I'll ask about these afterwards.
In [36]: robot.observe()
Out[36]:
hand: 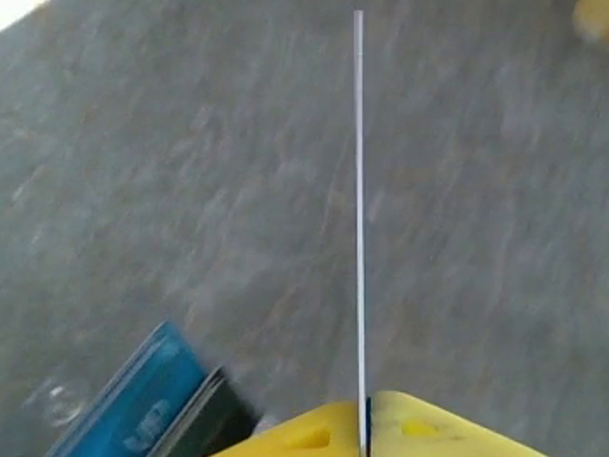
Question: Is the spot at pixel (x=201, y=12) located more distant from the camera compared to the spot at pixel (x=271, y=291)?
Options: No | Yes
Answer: Yes

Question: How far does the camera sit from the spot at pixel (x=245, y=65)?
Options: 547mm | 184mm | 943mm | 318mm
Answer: 547mm

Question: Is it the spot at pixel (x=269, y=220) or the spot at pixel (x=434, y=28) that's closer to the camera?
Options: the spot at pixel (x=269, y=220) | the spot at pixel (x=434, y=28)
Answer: the spot at pixel (x=269, y=220)

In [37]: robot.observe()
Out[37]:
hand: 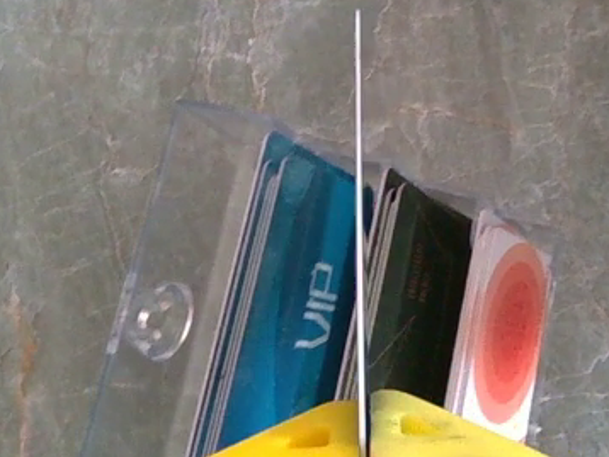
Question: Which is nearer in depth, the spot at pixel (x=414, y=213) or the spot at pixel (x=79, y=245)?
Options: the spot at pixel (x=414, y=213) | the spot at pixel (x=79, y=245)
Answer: the spot at pixel (x=414, y=213)

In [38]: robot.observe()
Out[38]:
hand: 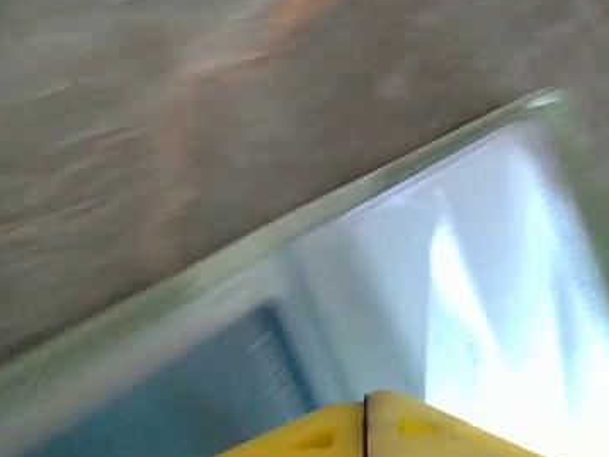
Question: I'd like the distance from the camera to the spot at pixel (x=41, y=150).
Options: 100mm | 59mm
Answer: 100mm

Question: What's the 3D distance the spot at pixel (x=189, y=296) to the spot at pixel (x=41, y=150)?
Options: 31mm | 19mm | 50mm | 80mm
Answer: 31mm

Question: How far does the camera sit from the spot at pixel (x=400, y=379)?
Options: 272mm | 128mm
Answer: 128mm

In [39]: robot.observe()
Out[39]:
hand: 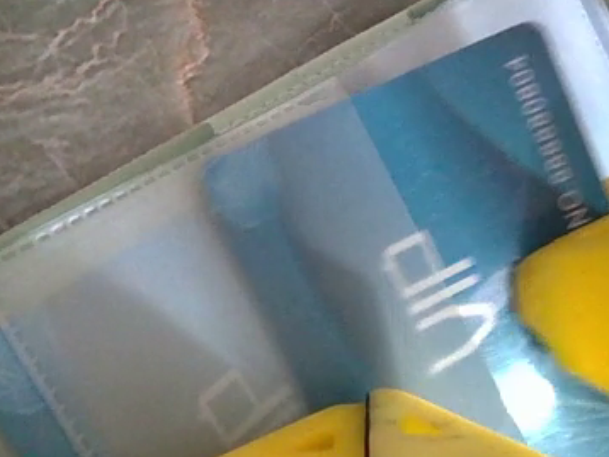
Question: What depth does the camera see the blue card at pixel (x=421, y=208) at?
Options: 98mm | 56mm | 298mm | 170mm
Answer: 98mm

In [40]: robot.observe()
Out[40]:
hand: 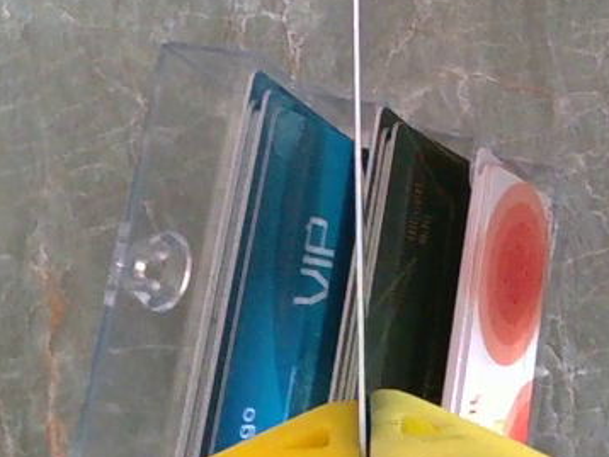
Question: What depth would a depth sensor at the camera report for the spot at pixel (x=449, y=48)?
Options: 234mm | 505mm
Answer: 234mm

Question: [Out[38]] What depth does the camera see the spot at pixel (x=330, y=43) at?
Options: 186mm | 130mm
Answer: 130mm

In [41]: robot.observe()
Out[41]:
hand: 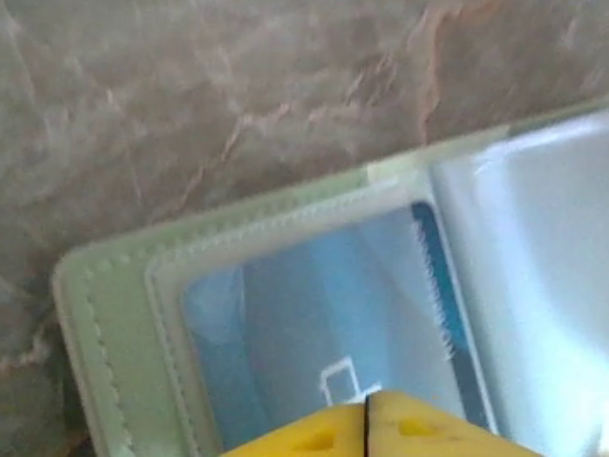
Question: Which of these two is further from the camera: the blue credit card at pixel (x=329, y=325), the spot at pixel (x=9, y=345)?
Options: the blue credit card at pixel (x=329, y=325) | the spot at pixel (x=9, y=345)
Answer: the blue credit card at pixel (x=329, y=325)

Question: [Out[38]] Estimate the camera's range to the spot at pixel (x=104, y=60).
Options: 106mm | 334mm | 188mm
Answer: 106mm

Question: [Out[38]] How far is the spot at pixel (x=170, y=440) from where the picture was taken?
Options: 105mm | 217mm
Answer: 105mm

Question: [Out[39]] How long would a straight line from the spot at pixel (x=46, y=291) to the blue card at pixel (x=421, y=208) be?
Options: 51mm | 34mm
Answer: 51mm

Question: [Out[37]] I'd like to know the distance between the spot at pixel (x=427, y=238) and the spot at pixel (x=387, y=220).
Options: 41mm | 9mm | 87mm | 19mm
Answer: 19mm

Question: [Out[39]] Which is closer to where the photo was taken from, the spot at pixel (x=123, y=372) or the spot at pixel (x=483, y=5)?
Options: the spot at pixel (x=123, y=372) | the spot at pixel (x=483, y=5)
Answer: the spot at pixel (x=123, y=372)

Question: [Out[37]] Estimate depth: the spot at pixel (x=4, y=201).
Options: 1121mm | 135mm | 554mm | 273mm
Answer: 273mm

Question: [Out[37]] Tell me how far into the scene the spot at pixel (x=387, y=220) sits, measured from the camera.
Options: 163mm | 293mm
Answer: 163mm

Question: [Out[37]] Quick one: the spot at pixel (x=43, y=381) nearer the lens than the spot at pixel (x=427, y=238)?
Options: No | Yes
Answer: No

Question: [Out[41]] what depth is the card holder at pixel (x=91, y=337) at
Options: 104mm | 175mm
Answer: 104mm

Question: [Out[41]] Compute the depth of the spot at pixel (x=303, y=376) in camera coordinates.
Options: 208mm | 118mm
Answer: 118mm

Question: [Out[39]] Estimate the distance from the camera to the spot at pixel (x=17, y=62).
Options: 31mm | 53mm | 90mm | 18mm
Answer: 90mm

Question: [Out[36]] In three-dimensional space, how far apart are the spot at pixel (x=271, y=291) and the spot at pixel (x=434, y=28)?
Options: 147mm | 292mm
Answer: 292mm

